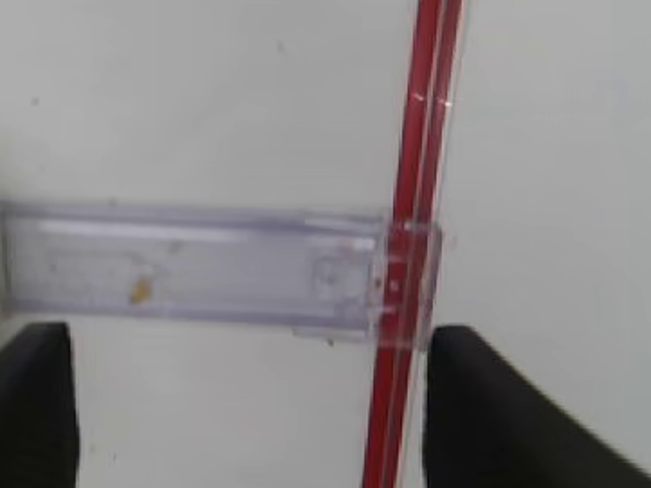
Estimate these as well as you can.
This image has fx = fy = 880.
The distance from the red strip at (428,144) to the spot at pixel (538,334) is 66 mm.
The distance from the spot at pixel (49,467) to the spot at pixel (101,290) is 141 mm.
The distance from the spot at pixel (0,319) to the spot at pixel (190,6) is 106 mm.
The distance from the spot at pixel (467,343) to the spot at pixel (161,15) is 129 mm.
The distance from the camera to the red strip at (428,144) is 227 mm.
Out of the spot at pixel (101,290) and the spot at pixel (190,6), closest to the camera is the spot at pixel (190,6).
